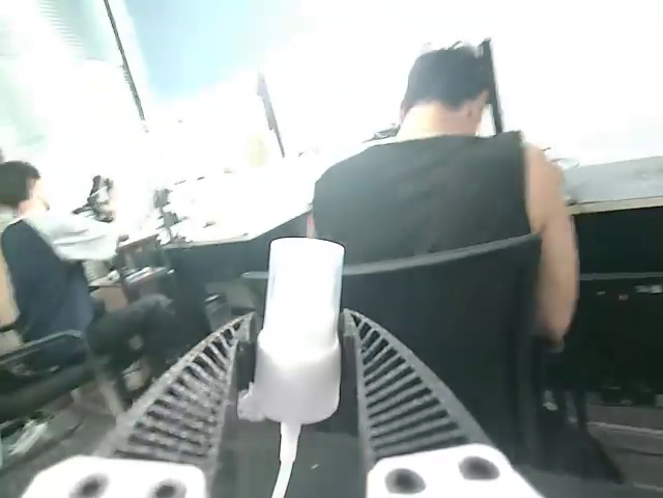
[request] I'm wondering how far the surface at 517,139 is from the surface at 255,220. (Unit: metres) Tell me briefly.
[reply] Close to 1.64 metres.
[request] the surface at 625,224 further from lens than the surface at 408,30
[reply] no
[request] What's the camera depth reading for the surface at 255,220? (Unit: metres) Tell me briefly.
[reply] The surface at 255,220 sits about 2.26 metres away.
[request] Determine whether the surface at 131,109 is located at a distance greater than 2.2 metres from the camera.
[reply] yes
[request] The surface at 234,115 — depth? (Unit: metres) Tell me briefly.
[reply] Roughly 2.67 metres.
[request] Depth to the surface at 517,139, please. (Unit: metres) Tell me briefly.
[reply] It's about 0.76 metres away.
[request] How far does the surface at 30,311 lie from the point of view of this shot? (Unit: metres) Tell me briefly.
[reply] Its depth is about 1.85 metres.
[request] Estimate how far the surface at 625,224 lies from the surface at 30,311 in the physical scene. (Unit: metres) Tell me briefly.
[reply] Somewhere around 2.06 metres.
